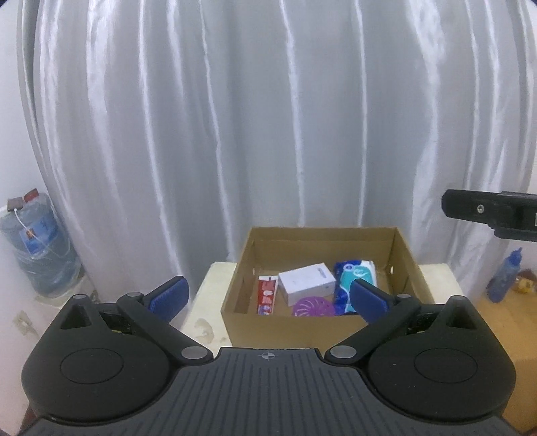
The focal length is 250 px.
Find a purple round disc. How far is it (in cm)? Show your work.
Position in the image: (314, 306)
Edges: (292, 306), (334, 306)
Size in the image = 334 - 292 = 42 px
Physical size ~ 5.8 cm
Distance from the camera = focal length * physical size / size in the image = 250 * 5.8 / 42 = 34.5 cm
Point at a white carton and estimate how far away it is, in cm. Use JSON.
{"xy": [307, 282], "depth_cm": 39.0}
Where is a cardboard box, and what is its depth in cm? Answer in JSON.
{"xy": [291, 326], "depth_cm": 27.3}
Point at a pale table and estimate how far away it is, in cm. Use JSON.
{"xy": [208, 302], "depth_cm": 40.9}
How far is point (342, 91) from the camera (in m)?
0.480
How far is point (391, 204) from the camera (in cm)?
52.5
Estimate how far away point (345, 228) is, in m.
0.417
